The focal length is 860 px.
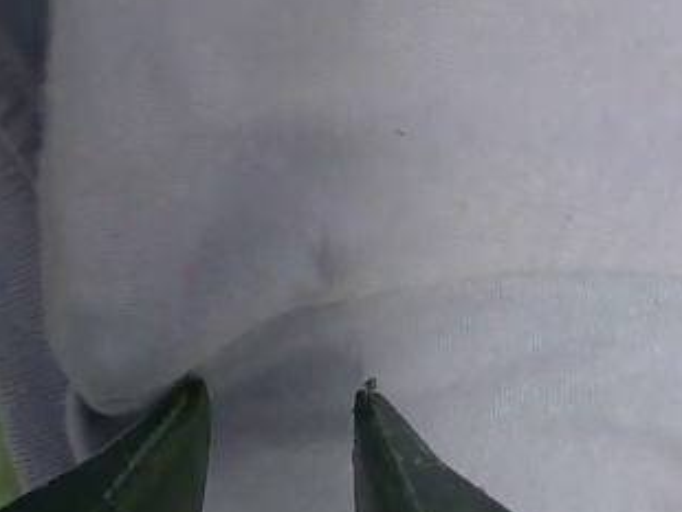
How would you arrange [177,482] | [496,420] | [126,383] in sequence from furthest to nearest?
1. [496,420]
2. [126,383]
3. [177,482]

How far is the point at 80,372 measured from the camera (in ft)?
0.468

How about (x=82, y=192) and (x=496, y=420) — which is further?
(x=496, y=420)

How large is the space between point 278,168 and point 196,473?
0.054m

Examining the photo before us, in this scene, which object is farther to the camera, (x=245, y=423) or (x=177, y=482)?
(x=245, y=423)

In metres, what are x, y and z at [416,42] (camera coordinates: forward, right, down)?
(0.147, 0.013, -0.036)

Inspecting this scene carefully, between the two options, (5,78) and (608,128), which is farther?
(608,128)

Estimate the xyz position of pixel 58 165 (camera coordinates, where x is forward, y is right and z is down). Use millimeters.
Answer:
(132, -43, -14)

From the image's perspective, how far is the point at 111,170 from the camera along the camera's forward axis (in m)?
0.135

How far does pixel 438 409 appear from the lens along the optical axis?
174 millimetres

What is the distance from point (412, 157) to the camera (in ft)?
0.502

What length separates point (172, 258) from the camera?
0.144m

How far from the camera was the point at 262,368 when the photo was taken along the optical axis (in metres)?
0.158

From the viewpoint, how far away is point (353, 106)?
0.481 ft

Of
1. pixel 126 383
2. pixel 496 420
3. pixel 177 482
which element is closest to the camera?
pixel 177 482

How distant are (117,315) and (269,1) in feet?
0.185

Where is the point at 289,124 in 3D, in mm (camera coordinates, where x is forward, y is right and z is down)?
(144, -9, -22)

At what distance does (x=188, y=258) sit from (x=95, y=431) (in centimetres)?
3.5

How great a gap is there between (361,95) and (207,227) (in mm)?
34

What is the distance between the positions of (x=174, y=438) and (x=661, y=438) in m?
0.123

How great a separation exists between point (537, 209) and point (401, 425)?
0.198ft

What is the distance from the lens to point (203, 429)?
0.145 meters

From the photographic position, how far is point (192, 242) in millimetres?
145
